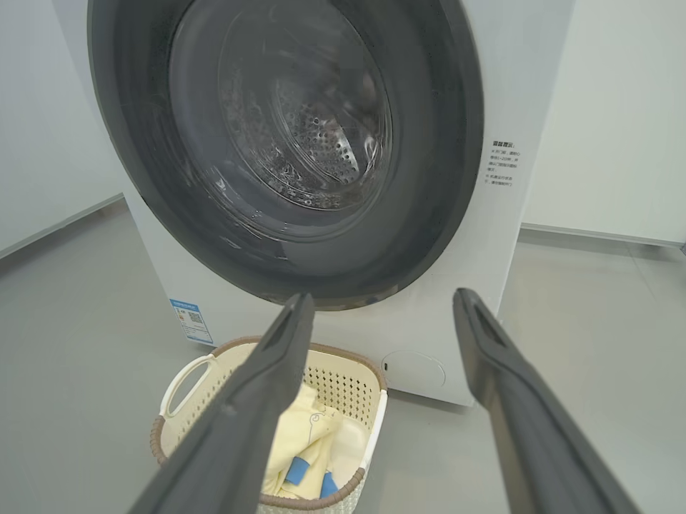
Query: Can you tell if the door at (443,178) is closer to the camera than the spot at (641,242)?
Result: yes
